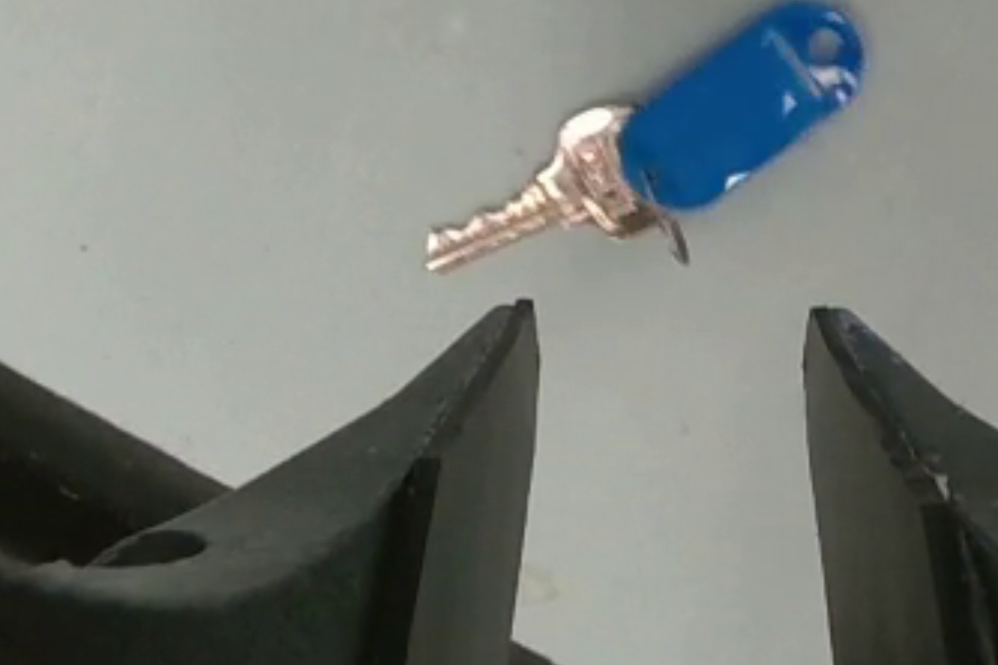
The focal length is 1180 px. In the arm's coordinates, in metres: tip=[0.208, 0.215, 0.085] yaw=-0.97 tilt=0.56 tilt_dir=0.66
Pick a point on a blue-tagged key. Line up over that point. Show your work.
Blue-tagged key: pixel (627, 169)
Where the gripper would land: (687, 169)
Error right in the picture: about -0.011 m
Error up in the picture: about 0.000 m
Picture right, in the arm's axes = (cos(yaw), sin(yaw)) = (cos(-0.97), sin(-0.97)) = (0.565, -0.825)
Picture up, in the arm's axes = (-sin(yaw), cos(yaw)) = (0.825, 0.565)
Move = error right * picture right + error up * picture up = -0.011 * (0.565, -0.825) + 0.000 * (0.825, 0.565) = (-0.006, 0.009) m
Goal = tip + move = (0.208, 0.215) + (-0.006, 0.009) = (0.202, 0.224) m
Length of the move = sqrt((-0.006)^2 + 0.009^2) = 0.011 m
Already lined up (within 0.02 m)? 0.011 < 0.02, so yes
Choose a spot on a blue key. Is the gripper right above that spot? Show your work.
Blue key: pixel (780, 73)
Where the gripper would land: (687, 169)
Error right in the picture: about 0.017 m
Error up in the picture: about 0.018 m
Picture right, in the arm's axes = (cos(yaw), sin(yaw)) = (cos(-0.97), sin(-0.97)) = (0.565, -0.825)
Picture up, in the arm's axes = (-sin(yaw), cos(yaw)) = (0.825, 0.565)
Move = error right * picture right + error up * picture up = 0.017 * (0.565, -0.825) + 0.018 * (0.825, 0.565) = (0.024, -0.004) m
Goal = tip + move = (0.208, 0.215) + (0.024, -0.004) = (0.232, 0.211) m
Length of the move = sqrt(0.024^2 + (-0.004)^2) = 0.024 m
Lined up (within 0.02 m)? 0.024 >= 0.02, so no
